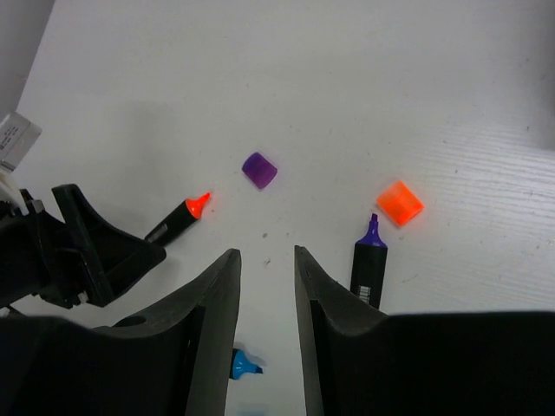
Query: Relative to the gripper, how far over to the left or right is the orange cap at pixel (397,201)?
(A) 10.5 centimetres right
(B) 10.5 centimetres left
Result: A
Query: Does reaching the purple cap at pixel (258,169) mean moving the hand left or right?
(A) left
(B) right
Result: A
Query: Does the TCP fall short of the orange cap at pixel (397,201) after 20 centimetres along its heading?
(A) No
(B) Yes
Result: A
Query: What's the approach-axis offset to the purple cap at pixel (258,169) from the fingertips?
(A) 4.4 centimetres
(B) 17.2 centimetres
(C) 8.7 centimetres
Result: B
